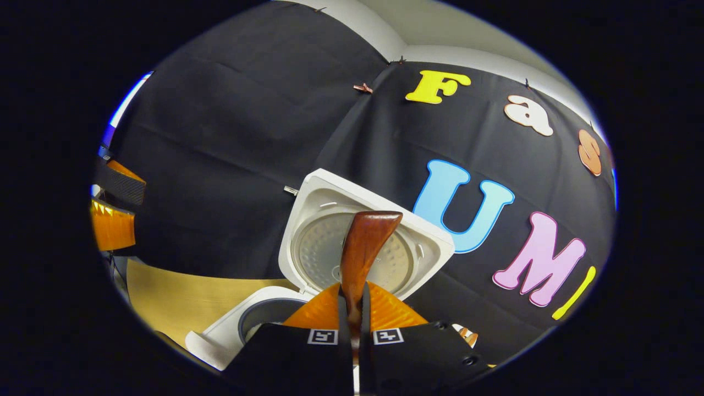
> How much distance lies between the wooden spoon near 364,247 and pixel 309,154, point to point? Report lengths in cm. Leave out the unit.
72.8
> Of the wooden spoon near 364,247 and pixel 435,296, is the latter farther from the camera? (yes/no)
yes
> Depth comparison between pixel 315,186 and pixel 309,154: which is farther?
pixel 309,154
